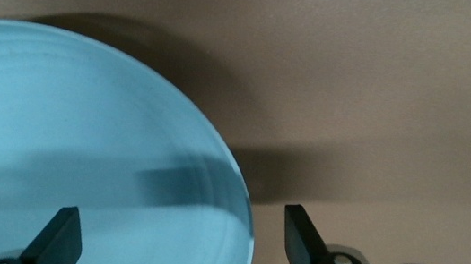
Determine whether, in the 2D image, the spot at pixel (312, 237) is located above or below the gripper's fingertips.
below
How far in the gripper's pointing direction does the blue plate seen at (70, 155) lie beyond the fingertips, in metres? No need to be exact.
around 0.01 metres
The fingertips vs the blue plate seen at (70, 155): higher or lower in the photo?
lower
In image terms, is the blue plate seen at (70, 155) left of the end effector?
yes
